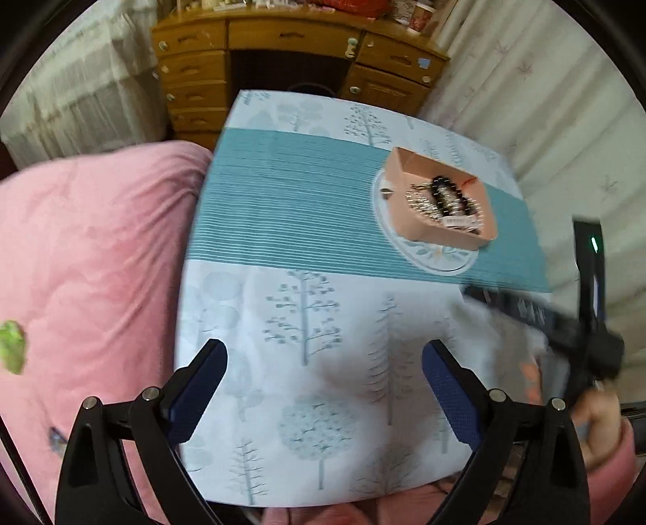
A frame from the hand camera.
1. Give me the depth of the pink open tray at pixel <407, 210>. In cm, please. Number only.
28.8
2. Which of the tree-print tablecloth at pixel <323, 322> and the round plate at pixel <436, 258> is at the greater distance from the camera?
round plate
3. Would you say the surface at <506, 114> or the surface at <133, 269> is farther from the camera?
surface at <506, 114>
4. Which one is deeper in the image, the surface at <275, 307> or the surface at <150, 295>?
surface at <150, 295>
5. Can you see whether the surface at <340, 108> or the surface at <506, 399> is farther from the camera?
surface at <340, 108>
